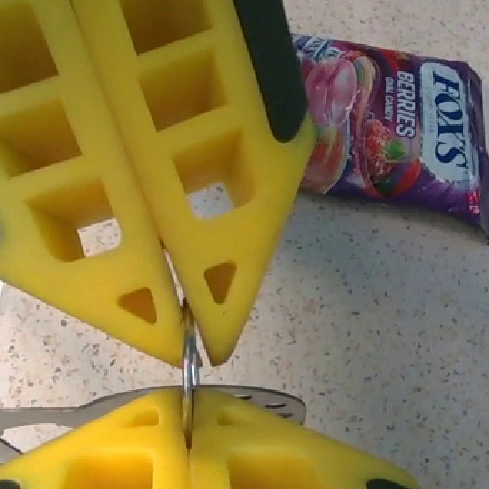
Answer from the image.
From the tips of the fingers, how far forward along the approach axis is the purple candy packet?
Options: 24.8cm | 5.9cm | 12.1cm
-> 24.8cm
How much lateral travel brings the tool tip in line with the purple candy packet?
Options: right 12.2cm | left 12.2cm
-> right 12.2cm
